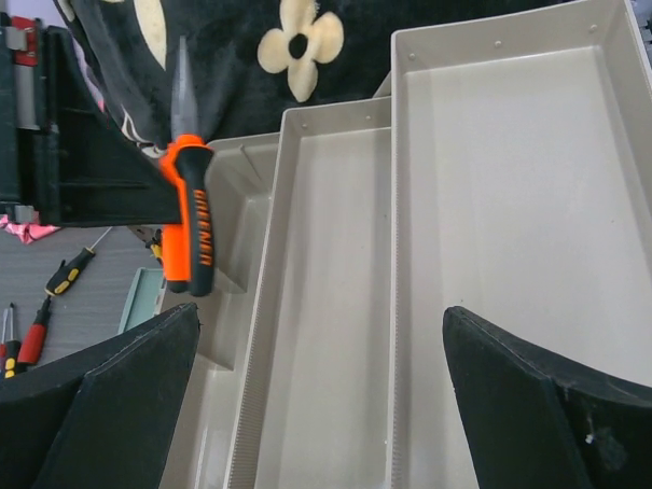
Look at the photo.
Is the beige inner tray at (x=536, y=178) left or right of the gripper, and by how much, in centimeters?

The lateral move that lines the hand up with the beige inner tray at (x=536, y=178) is 15.3cm right.

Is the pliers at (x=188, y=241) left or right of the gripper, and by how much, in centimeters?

The lateral move that lines the hand up with the pliers at (x=188, y=241) is 7.8cm left.

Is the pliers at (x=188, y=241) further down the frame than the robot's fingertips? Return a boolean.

False.

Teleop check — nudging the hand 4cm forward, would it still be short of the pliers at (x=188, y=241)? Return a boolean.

true

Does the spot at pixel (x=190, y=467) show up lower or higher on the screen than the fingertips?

The spot at pixel (x=190, y=467) is lower in the image.

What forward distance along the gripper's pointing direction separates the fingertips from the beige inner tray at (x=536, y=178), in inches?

Depth-wise, along the approach, the beige inner tray at (x=536, y=178) lies in front of the fingers by 6.2in.

